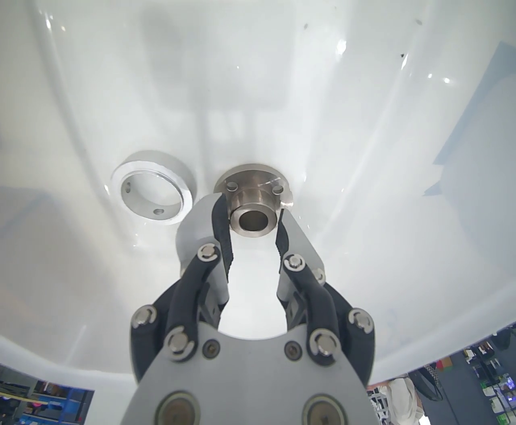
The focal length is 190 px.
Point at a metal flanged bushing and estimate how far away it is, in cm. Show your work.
Location: (252, 205)
Endpoints: (240, 165), (271, 230)
Apparent span = sqrt((271 - 240)^2 + (230 - 165)^2) = 72 px
Real span: about 4.7 cm
Distance from the camera = focal length * real span / apparent span = 190 * 4.7 / 72 = 12.4 cm
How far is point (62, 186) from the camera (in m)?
0.125
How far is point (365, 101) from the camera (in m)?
0.099
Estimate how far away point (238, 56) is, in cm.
8.6
